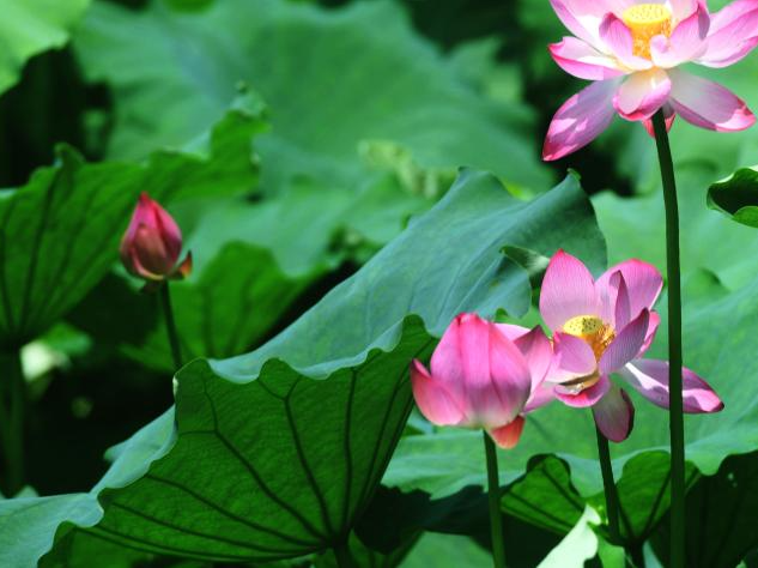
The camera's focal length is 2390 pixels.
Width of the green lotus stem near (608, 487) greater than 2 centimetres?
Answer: no
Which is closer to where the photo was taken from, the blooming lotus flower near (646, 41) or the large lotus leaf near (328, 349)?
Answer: the blooming lotus flower
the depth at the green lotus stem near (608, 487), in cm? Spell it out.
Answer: one hundred ninety-eight centimetres
